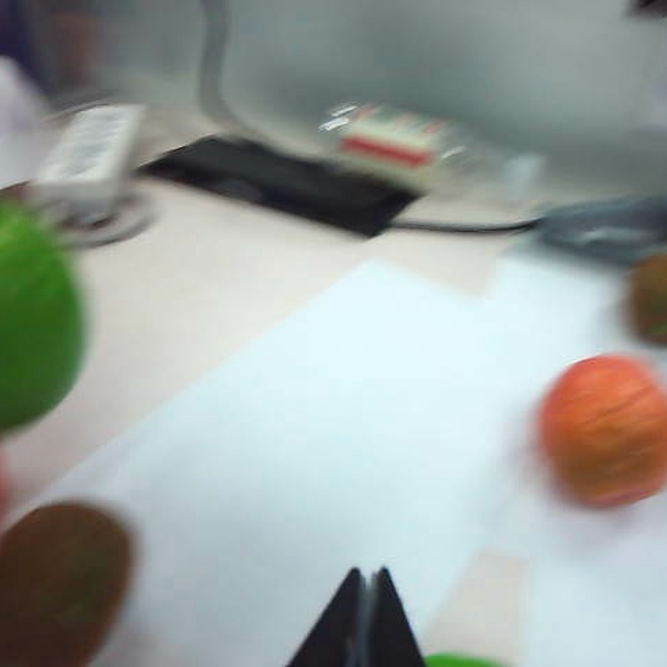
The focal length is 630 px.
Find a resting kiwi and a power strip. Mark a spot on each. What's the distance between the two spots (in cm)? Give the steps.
Resting kiwi: pixel (666, 291), depth ≈ 42.4 cm
Power strip: pixel (82, 174), depth ≈ 52.5 cm
Offset in the image plane ≈ 45.6 cm
Depth offset = 52.5 - 42.4 = 10.1 cm
Distance = sqrt(offset in the image plane^2 + depth offset^2) = sqrt(45.6^2 + 10.1^2) = 46.7 cm
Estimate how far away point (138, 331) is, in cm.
43.6
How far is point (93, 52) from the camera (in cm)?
75.4
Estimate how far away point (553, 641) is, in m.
0.283
